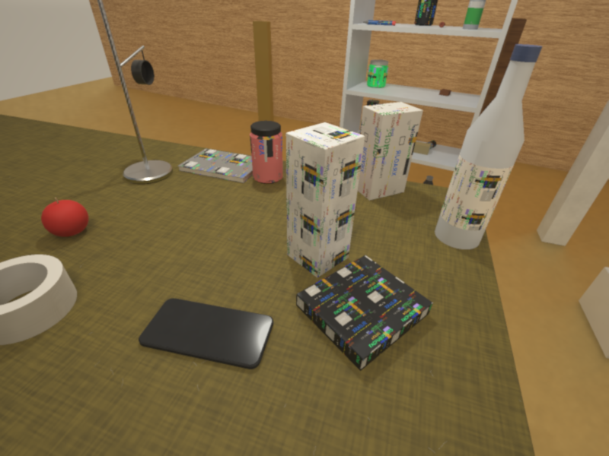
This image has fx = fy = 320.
At what distance from the camera does the cap @ (142, 72) appear?
Answer:
712 millimetres
The cap @ (142, 72) and the box @ (321, 194): distance?
Answer:
583 millimetres
What depth would a depth sensor at the camera report for the surface at (574, 195)?
Answer:
1570 millimetres
Tell me if the box @ (321, 194) is farther away than the jar @ (266, 151). (yes/no)
Answer:
no
farther from camera: the phone @ (208, 333) or the surface at (459, 427)?
Answer:
the phone @ (208, 333)
Order the surface at (69, 226) and the surface at (498, 405) by distance to the camera: which is closest?
Answer:
the surface at (498, 405)
